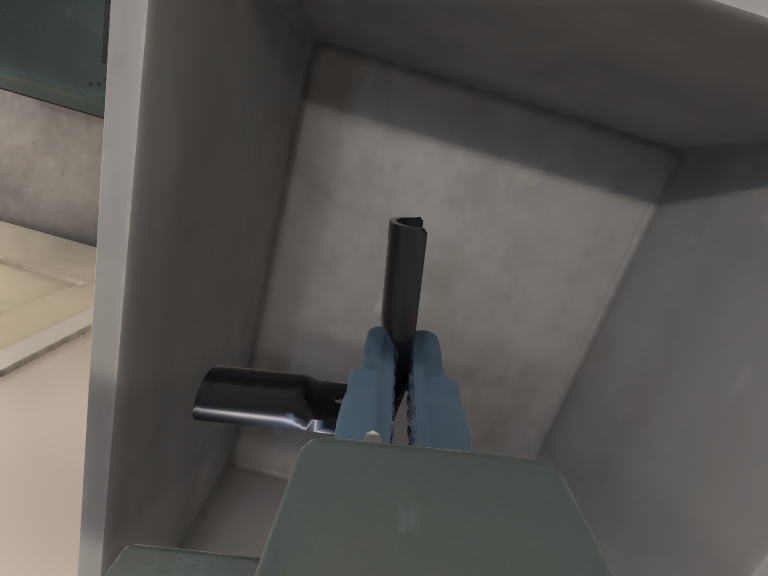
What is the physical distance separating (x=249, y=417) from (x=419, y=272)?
83 millimetres

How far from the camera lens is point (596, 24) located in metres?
0.14

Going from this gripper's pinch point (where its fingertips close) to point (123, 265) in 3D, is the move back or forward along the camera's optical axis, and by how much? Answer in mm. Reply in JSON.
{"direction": "back", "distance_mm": 24}

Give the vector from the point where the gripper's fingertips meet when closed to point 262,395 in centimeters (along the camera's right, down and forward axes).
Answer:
(-5.3, 1.6, -1.6)

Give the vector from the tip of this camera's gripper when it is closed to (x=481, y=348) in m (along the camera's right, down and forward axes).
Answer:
(0.075, 0.026, 0.170)

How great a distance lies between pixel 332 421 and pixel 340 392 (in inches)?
0.71

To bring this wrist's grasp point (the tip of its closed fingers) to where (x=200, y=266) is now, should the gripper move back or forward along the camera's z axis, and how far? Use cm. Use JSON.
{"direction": "forward", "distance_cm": 3.4}

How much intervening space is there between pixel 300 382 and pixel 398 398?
41 millimetres

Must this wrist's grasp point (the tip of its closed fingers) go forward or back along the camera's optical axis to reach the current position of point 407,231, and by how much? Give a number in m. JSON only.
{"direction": "back", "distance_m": 0.041}

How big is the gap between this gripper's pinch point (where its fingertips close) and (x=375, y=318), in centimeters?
16.7

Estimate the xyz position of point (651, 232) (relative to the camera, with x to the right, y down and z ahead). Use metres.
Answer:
(0.196, -0.041, 0.293)

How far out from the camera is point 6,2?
852 mm

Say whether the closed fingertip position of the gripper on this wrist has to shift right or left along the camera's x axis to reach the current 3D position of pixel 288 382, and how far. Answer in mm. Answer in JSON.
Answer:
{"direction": "left", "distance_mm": 44}

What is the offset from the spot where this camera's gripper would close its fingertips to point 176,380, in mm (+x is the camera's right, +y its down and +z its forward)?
(-117, 24, 44)

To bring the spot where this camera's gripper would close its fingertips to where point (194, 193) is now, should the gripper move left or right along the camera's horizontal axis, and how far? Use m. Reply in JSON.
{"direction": "left", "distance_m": 0.090}

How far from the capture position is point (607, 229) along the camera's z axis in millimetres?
303

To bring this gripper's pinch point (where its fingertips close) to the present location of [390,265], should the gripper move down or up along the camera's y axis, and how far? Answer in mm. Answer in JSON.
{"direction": "up", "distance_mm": 32}

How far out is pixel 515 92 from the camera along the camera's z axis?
261 mm

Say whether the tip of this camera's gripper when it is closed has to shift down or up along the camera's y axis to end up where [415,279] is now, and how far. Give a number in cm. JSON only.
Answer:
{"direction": "up", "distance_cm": 2.7}

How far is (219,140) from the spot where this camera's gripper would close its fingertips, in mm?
125
